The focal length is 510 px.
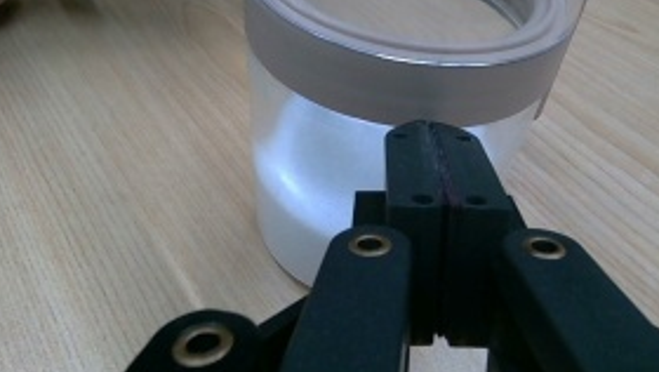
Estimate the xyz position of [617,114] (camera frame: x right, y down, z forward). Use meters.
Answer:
(0.141, -0.035, 0.235)

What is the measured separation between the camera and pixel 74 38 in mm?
247

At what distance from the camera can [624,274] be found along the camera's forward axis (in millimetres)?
174

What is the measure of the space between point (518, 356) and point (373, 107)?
62mm

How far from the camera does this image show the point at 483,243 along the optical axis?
0.254 ft

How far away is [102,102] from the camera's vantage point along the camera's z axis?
0.715ft

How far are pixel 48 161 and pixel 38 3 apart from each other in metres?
0.116

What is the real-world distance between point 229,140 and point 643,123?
0.193 metres

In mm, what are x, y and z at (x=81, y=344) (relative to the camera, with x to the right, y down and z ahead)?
(-67, 43, 151)

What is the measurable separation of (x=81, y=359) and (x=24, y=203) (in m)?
0.063

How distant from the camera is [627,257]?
17.9 centimetres

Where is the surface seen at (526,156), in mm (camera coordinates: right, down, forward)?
(84, -13, 211)

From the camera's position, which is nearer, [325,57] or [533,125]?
[325,57]

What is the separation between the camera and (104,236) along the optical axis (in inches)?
6.89

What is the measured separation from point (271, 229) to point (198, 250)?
0.026m

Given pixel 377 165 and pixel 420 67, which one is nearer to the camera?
pixel 420 67

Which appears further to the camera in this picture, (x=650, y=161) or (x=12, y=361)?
(x=650, y=161)

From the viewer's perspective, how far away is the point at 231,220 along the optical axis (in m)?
0.181

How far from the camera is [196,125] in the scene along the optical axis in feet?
0.695

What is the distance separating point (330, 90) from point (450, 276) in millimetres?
53

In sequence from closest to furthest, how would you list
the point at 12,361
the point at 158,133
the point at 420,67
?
the point at 420,67
the point at 12,361
the point at 158,133

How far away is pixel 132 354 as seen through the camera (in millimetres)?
150

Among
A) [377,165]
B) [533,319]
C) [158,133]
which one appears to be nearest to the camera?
[533,319]
